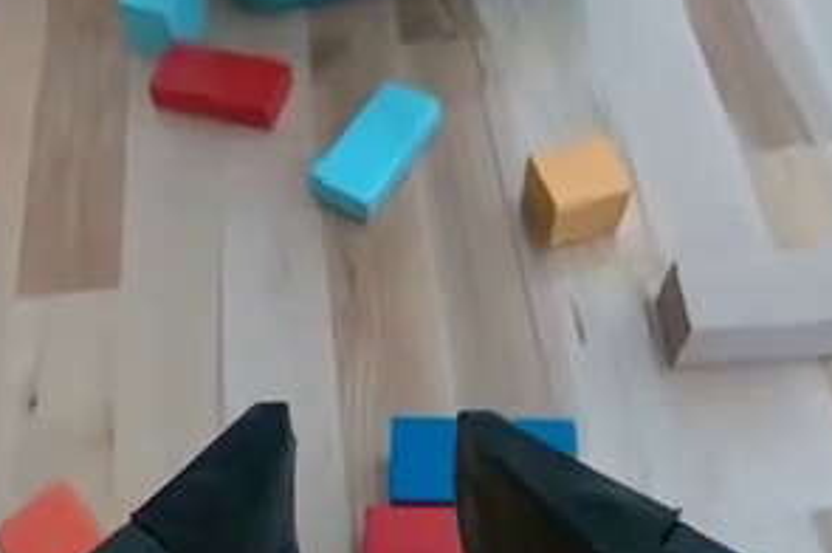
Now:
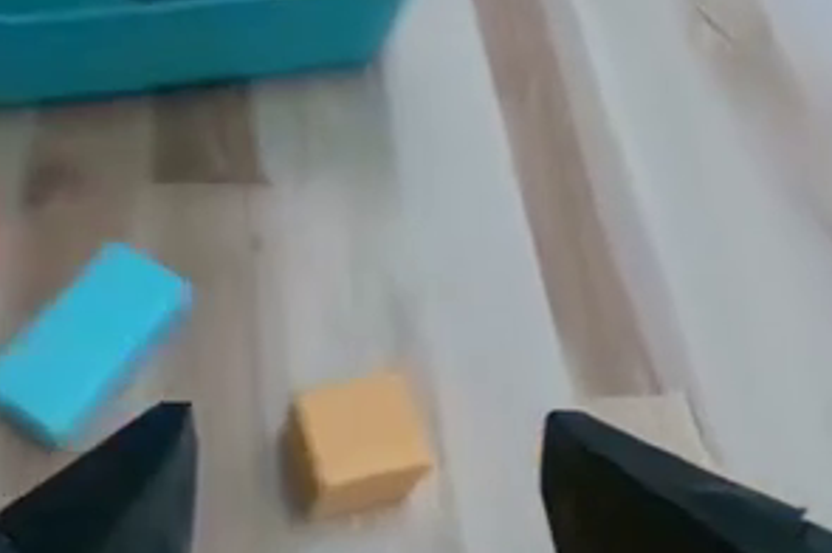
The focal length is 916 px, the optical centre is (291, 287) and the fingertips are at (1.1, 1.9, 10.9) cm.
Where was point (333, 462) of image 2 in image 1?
[560, 189]
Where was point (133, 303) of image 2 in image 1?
[406, 118]
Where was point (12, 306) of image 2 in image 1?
[320, 134]
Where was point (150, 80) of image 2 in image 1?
out of view
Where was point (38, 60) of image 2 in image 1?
out of view
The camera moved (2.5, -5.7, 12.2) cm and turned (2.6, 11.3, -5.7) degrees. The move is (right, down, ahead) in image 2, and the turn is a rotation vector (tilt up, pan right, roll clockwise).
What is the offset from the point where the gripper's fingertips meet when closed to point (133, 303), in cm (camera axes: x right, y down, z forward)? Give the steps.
Same point in image 1: (406, 118)
Lens distortion: small
Without the rotation = (406, 118) rotated by (-2.6, -11.3, 5.7) degrees = (239, 165)
Parallax in y = 165 - 303 = -138 px
Pixels from centre = 165 - 287 = -122 px
Depth = (focal length · move down - pixels from centre · move ahead) / parallax = (916 · (-5.7) - (-122) · 12.2) / (-138) = (-5221.2 - (-1488.4)) / (-138) = -3732.8 / (-138) = 27.0 cm
Right of the camera = (x - centre x) · depth / focal length = (133 - 291) · 27.0 / 916 = -4.7 cm
Down from the camera = (y - centre y) · depth / focal length = (303 - 287) · 27.0 / 916 = 0.5 cm
Offset = (right, down, depth) - fingertips = (-4.7, 0.5, 27.0) - (1.1, 1.9, 10.9) = (-5.8, -1.4, 16.1) cm
Between the fingers? no
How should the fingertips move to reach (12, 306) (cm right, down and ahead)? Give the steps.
Same point in image 1: (320, 134)
Lens distortion: small
Without the rotation = (320, 134) rotated by (-2.6, -11.3, 5.7) degrees = (152, 170)
Parallax in x = 152 - 12 = 140 px
Pixels from centre = 152 - 291 = -139 px
Depth = (focal length · move right - pixels from centre · move ahead) / parallax = (916 · 2.5 - (-139) · 12.2) / 140 = (2290 - (-1695.8)) / 140 = 3985.8 / 140 = 28.5 cm
Right of the camera = (x - centre x) · depth / focal length = (12 - 291) · 28.5 / 916 = -8.7 cm
Down from the camera = (y - centre y) · depth / focal length = (306 - 287) · 28.5 / 916 = 0.6 cm
Offset = (right, down, depth) - fingertips = (-8.7, 0.6, 28.5) - (1.1, 1.9, 10.9) = (-9.8, -1.3, 17.6) cm
Between the fingers? no
